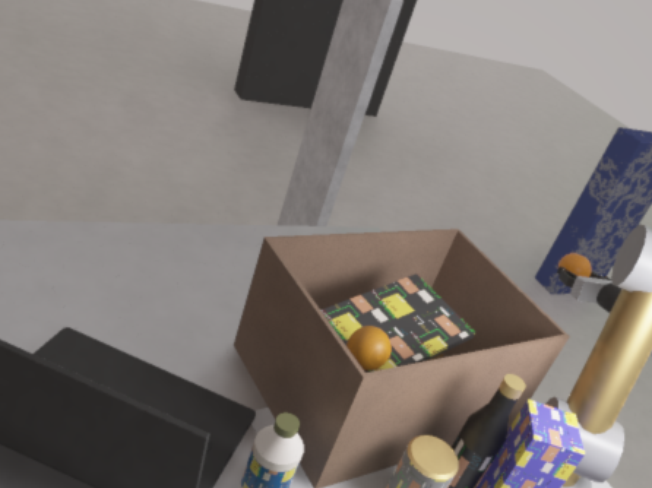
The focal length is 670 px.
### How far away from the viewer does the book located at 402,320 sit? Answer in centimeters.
103.1

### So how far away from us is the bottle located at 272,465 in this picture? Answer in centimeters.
82.9

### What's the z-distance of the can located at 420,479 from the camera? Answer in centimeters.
87.0

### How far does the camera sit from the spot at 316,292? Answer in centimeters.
114.0

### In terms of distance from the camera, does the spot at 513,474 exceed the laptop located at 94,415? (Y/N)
Y

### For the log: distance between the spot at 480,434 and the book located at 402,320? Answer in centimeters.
21.5

